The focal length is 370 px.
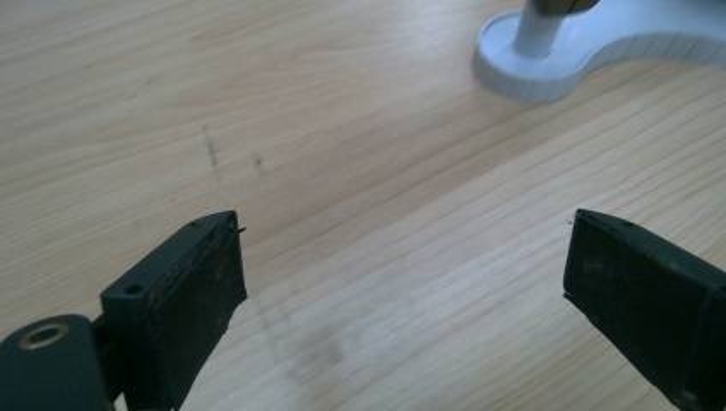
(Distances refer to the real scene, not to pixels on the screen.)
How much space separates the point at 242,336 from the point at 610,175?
0.177 m

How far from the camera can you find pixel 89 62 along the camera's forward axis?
0.237 m

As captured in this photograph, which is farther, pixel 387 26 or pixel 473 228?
pixel 387 26

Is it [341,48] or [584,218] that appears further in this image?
[341,48]

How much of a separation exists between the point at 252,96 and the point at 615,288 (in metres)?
0.194

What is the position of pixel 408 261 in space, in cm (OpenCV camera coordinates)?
(1.9, 2.3, 15.8)

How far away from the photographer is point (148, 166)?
193mm

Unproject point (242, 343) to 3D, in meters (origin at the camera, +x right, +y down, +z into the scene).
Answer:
(-0.048, 0.054, 0.146)

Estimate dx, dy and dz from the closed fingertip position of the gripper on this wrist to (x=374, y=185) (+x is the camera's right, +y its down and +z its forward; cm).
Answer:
(-0.4, -1.7, 6.4)

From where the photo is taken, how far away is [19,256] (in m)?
0.172

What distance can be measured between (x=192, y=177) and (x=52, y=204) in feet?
0.233

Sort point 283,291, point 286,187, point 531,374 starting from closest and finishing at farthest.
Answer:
point 531,374 → point 283,291 → point 286,187

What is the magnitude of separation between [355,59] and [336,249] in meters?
0.122

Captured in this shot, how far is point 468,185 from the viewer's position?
174mm

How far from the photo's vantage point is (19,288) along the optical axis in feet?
0.538

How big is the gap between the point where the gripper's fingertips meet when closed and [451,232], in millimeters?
57

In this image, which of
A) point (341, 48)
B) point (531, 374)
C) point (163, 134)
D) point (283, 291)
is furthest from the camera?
point (341, 48)

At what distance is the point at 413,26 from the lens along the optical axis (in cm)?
23.4

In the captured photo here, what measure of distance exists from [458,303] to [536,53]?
13.6 centimetres

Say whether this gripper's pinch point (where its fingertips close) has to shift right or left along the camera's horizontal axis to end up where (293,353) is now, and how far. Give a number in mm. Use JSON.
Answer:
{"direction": "left", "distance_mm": 36}

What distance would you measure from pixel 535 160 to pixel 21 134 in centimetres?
28.0

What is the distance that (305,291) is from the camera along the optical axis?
15.4 cm

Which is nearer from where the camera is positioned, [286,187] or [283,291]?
[283,291]

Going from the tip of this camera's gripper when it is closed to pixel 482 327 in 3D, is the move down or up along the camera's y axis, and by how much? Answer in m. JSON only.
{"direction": "down", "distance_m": 0.039}

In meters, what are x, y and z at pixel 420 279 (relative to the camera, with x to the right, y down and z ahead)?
(0.023, 0.031, 0.153)

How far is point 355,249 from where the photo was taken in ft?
0.532

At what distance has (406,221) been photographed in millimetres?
167
